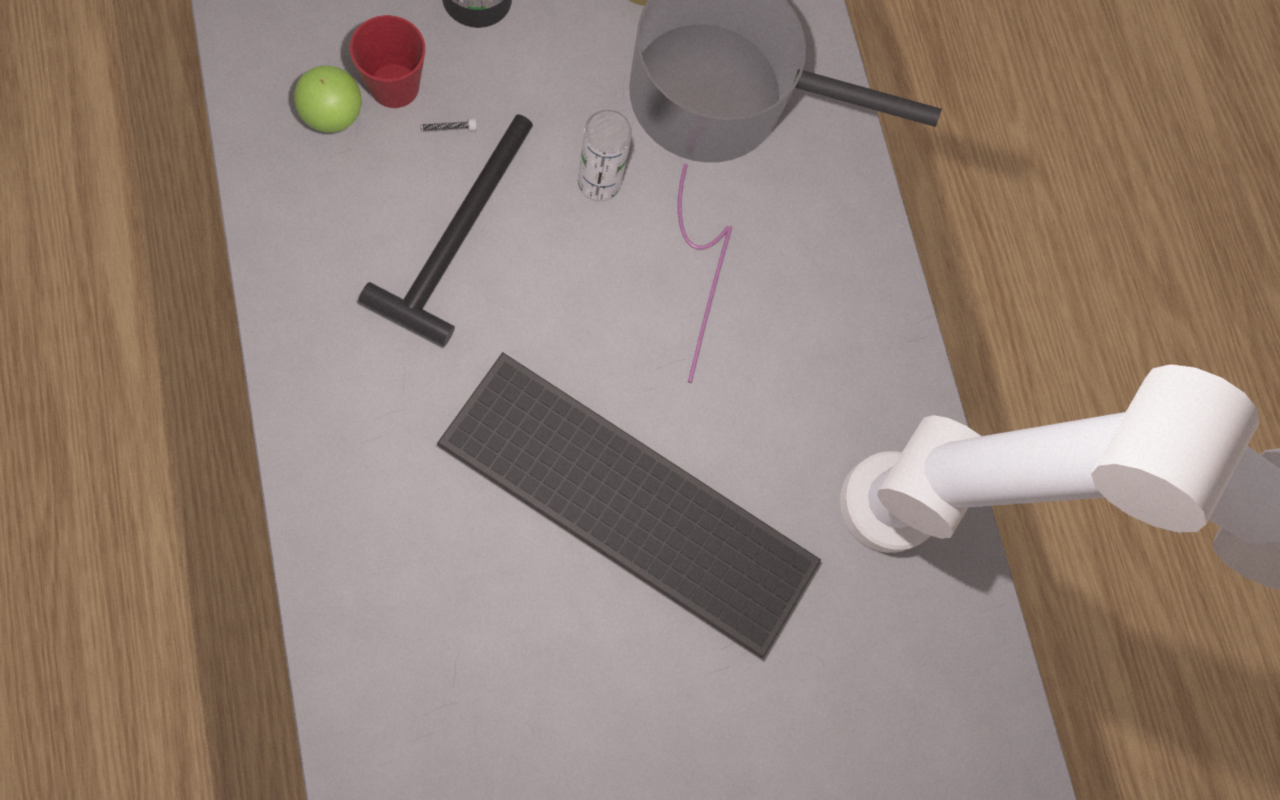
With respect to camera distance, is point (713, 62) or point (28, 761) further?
point (28, 761)

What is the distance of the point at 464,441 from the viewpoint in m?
1.318

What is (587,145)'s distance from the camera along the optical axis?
4.314 ft

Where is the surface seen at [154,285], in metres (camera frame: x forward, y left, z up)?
(2.075, 0.854, 0.201)

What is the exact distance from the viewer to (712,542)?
1321 millimetres

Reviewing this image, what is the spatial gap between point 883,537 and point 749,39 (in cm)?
65.3

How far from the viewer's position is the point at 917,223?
89.56 inches

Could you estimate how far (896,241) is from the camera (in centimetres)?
146.1

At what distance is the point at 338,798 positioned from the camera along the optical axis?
4.017ft

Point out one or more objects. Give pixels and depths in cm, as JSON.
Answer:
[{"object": "hammer", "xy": [448, 245], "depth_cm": 136.7}, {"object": "can", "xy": [604, 154], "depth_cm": 130.9}]

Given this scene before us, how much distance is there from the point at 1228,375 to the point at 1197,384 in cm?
157.4

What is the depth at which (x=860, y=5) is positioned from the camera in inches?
93.96

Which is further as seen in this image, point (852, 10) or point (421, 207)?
point (852, 10)

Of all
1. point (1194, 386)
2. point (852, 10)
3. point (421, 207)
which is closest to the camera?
point (1194, 386)

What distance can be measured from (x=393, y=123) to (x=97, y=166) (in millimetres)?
972

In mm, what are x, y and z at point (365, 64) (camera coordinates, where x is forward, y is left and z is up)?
(1403, 327, 399)

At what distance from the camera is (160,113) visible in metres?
2.158

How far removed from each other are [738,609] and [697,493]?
137 millimetres
